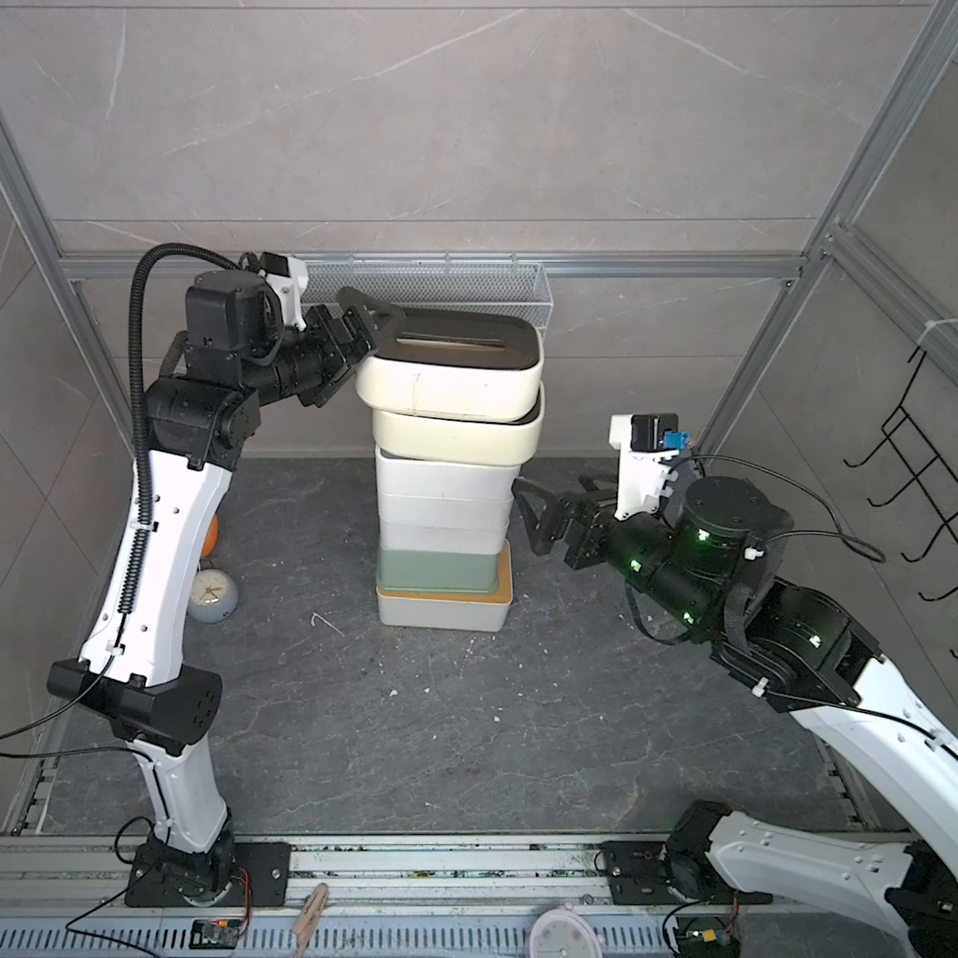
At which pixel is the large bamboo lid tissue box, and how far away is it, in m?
(454, 611), 0.962 m
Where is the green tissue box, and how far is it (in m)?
(398, 569), 0.902 m
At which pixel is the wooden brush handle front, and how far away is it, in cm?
(320, 895), 72.7 cm
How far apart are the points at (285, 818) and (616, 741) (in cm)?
48.6
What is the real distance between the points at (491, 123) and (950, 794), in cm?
85.6
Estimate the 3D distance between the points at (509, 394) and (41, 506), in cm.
75.5
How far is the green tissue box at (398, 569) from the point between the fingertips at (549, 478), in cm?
35.9
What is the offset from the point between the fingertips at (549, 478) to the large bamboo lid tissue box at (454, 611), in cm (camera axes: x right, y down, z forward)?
-6.4, 20.2, 35.7
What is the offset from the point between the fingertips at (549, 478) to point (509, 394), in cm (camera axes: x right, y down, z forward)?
-3.9, -8.9, 1.2
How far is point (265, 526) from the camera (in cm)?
111.9
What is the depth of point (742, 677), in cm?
42.9
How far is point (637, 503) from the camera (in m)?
0.513
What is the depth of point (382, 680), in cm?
92.2
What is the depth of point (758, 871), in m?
0.590
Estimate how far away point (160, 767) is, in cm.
54.4
